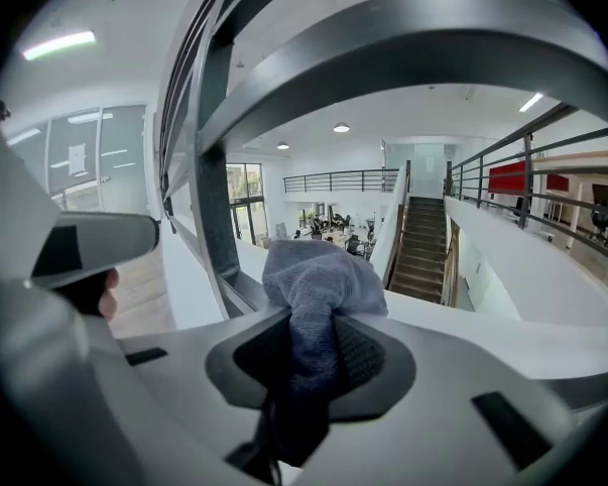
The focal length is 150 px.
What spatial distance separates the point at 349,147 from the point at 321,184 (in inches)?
85.63

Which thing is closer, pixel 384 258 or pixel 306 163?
pixel 384 258

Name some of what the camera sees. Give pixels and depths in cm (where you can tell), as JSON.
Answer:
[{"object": "staircase", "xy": [427, 249], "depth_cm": 339.7}, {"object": "blue-grey cloth", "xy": [316, 281]}, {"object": "handrail bar", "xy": [409, 50]}]

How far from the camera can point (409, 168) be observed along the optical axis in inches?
174.06

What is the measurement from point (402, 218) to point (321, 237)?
3930 millimetres

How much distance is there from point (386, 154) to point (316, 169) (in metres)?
3.608

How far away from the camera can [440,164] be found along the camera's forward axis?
188.35 inches

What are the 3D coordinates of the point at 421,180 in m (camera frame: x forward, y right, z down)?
(5.482, 5.311, -2.746)

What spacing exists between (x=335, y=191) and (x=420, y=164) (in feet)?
13.875

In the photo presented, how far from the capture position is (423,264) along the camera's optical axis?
3236 mm

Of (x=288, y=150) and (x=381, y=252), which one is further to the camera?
(x=288, y=150)

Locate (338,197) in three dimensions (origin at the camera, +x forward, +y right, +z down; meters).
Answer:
(6.697, 1.570, -2.103)

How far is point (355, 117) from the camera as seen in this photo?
474.9cm

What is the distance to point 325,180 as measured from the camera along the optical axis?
7.008 meters

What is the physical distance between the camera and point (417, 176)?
5.560 m

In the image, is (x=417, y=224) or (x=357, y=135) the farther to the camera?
(x=357, y=135)

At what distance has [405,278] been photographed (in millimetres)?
3278

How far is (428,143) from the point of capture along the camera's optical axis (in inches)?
189.23
